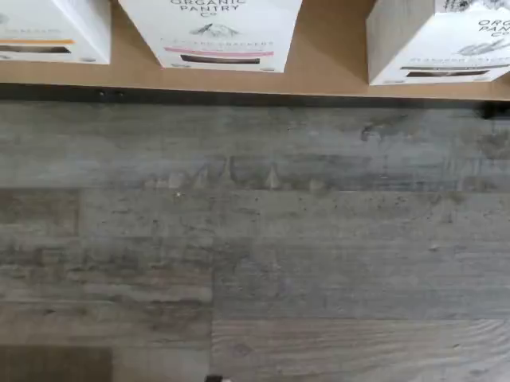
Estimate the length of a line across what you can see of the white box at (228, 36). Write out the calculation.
Physical span ≈ 11.7 cm
Edge pixels: (143, 36), (292, 36)
Span in the image = 292 − 143 = 149 px
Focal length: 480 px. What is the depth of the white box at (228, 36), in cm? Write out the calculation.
Distance from the camera = focal length × physical span / span in the image = 480 × 11.7 / 149 = 37.7 cm
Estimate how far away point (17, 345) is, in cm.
52.7
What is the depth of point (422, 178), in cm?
54.7
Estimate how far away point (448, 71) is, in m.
0.43
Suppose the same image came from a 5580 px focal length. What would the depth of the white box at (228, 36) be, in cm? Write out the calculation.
Distance from the camera = focal length × physical span / span in the image = 5580 × 11.7 / 149 = 438.2 cm
